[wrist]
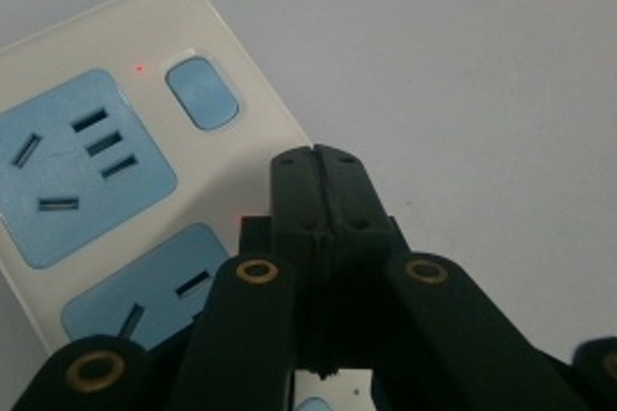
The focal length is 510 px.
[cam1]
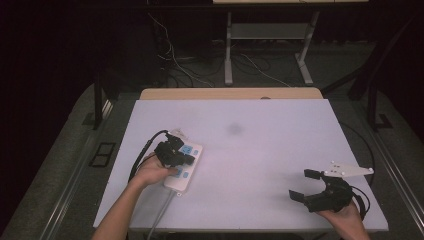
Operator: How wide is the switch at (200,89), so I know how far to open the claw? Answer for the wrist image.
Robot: 1.1cm.
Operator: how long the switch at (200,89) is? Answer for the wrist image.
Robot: 1.8cm.
